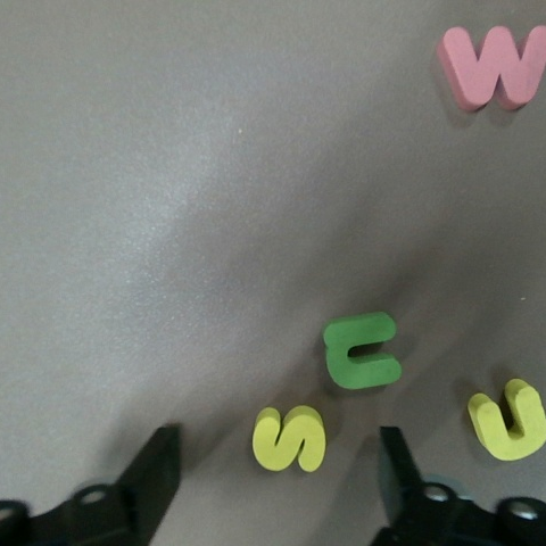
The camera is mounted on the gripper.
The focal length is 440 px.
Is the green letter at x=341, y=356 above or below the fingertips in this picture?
above

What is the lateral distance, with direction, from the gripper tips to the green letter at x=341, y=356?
2.2 cm right

